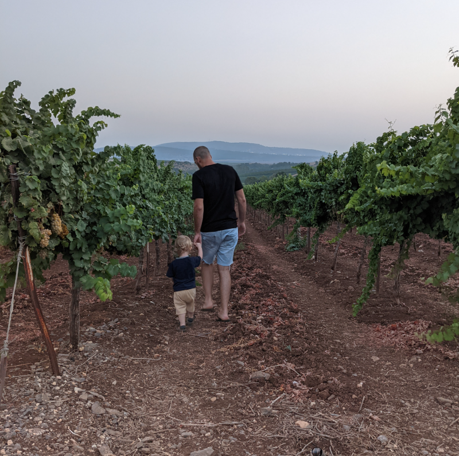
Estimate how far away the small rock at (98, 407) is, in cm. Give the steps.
Edge pixels: (91, 409), (105, 409)
Physical size ≈ 13.3 cm
Apparent size = 105 - 91 = 14 px
Focal length ≈ 330 px
Depth = focal length * physical size / apparent size = 330 * 13.3 / 14 = 313.5 cm
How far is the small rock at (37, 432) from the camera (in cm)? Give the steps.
Edge pixels: (28, 431), (44, 431)
Physical size ≈ 13.4 cm
Apparent size = 44 - 28 = 16 px
Depth = focal length * physical size / apparent size = 330 * 13.4 / 16 = 276.4 cm
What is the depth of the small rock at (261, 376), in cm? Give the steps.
Edge pixels: (249, 375), (270, 375)
Physical size ≈ 23.7 cm
Apparent size = 270 - 249 = 21 px
Depth = focal length * physical size / apparent size = 330 * 23.7 / 21 = 372.4 cm
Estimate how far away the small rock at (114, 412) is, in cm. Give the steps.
Edge pixels: (105, 410), (123, 414)
Physical size ≈ 17.6 cm
Apparent size = sqrt((123 - 105)^2 + (414 - 410)^2) = 18 px
Depth = focal length * physical size / apparent size = 330 * 17.6 / 18 = 322.7 cm
